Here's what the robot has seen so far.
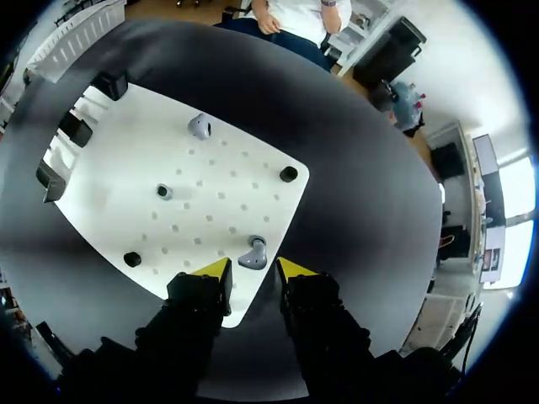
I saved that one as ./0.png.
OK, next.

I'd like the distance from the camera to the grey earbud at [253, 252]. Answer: That's 10.6 cm.
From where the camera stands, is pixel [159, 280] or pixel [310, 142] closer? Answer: Looks like pixel [159, 280].
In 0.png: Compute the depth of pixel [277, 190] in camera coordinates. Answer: 14.9 cm, roughly.
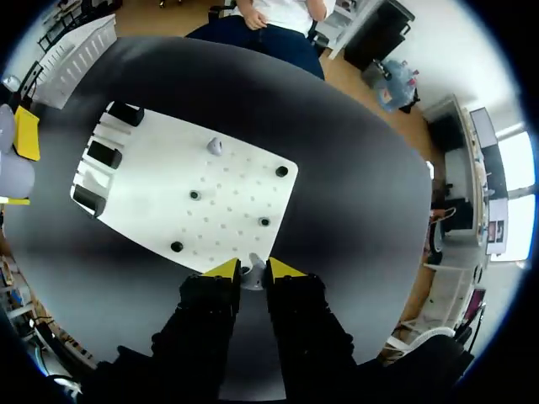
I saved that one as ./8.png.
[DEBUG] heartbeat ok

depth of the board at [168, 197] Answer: The board at [168, 197] sits about 18.2 cm away.
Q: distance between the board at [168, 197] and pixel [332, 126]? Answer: I'd say 24.3 cm.
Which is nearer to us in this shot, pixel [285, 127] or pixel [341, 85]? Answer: Pixel [285, 127].
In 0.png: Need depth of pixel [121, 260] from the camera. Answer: About 10.8 cm from the camera.
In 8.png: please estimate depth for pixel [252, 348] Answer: The depth is 18.2 cm.
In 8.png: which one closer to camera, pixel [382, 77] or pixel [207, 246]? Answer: I'd say pixel [207, 246].
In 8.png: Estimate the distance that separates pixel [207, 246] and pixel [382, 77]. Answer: approx 194.1 cm
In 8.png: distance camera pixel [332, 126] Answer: 23.9 cm, roughly.
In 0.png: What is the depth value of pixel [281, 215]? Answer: Roughly 14.6 cm.
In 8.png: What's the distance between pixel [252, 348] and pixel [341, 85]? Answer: Around 173.0 cm.
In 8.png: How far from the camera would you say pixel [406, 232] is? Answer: Depth: 25.3 cm.
